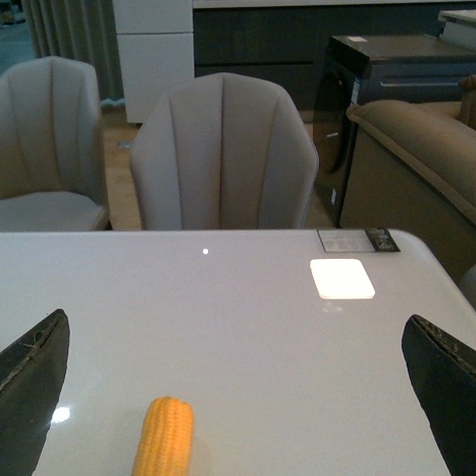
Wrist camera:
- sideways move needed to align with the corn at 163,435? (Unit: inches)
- left: 1.8 in
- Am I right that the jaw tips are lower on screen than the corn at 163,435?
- no
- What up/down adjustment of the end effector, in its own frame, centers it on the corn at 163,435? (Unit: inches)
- down: 11.1 in
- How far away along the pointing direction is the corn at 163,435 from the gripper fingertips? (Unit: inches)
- 6.2 in
